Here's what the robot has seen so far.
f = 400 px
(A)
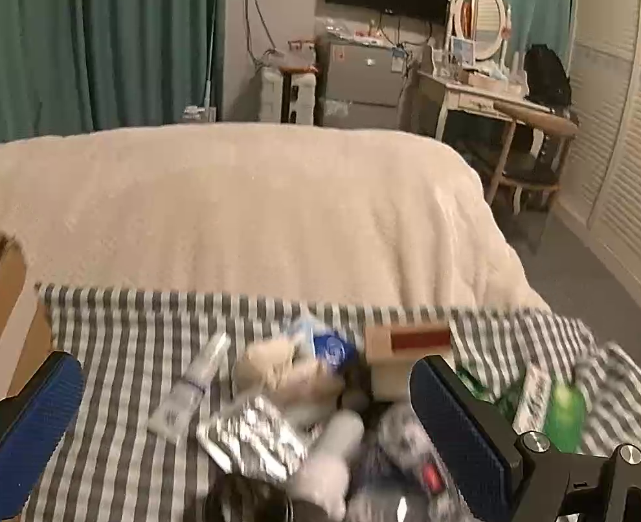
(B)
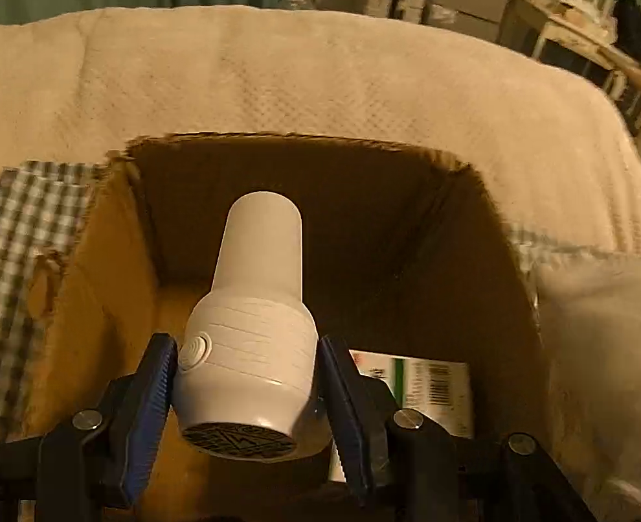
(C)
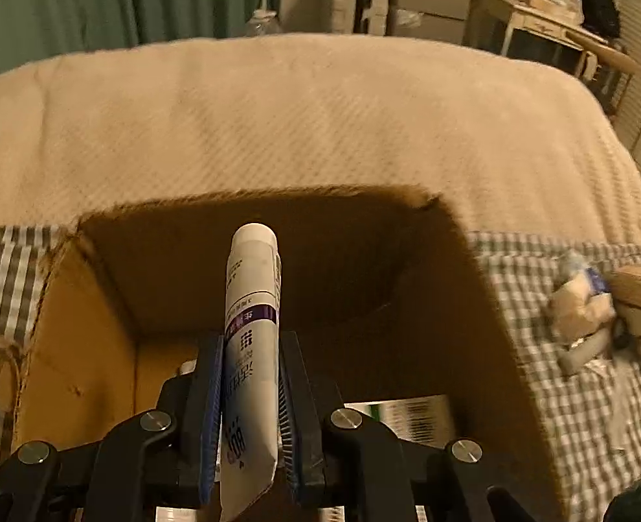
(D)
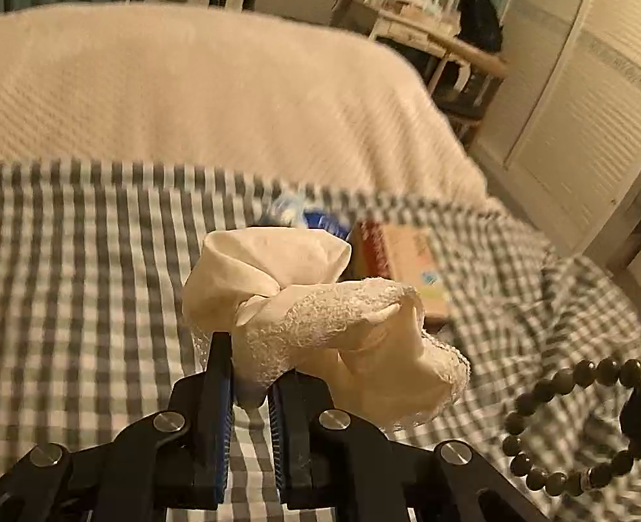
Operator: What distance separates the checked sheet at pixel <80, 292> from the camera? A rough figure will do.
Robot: 239 millimeters
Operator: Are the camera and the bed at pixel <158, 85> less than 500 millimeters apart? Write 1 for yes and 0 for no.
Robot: 1
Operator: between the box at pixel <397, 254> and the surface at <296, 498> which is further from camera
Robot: The box at pixel <397, 254>
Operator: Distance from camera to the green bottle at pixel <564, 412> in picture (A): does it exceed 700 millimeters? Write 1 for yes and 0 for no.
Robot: 0
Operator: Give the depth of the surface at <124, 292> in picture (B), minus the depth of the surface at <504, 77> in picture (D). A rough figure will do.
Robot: -1333 millimeters
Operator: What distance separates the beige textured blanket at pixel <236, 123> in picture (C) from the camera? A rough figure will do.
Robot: 410 millimeters
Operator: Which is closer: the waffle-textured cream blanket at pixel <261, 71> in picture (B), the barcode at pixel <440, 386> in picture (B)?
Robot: The barcode
